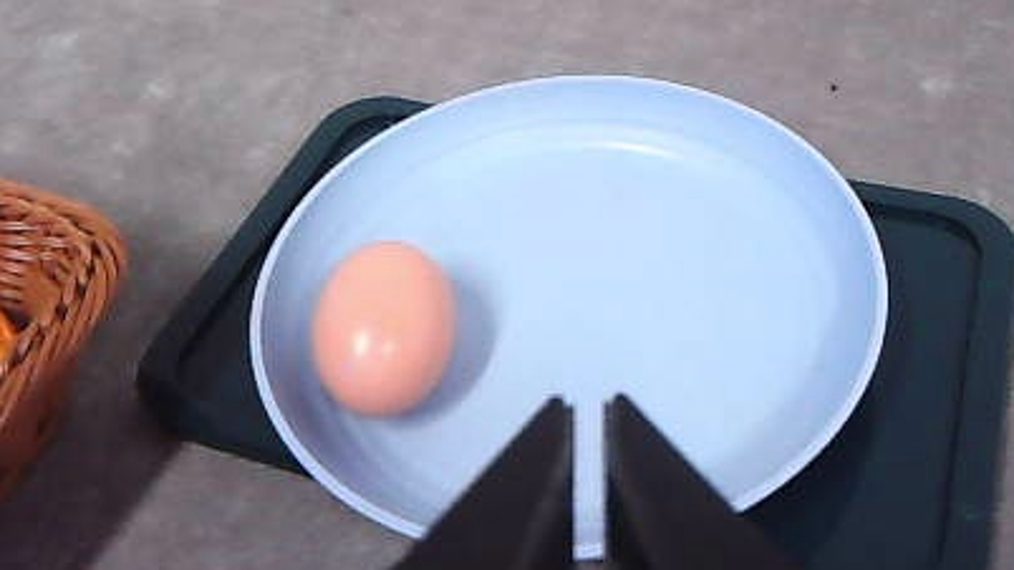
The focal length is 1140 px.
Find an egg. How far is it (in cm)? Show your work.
Position in the image: (387, 303)
Endpoints: (383, 243), (383, 414)
Size in pixels = 414 - 243 = 171 px
Actual size: about 5.2 cm
Distance from the camera = focal length * actual size / size in pixels = 1140 * 5.2 / 171 = 34.7 cm
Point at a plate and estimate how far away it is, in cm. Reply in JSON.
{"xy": [639, 235], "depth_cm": 39.8}
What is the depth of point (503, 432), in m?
0.346
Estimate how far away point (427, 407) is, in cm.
35.2
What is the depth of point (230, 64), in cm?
50.5
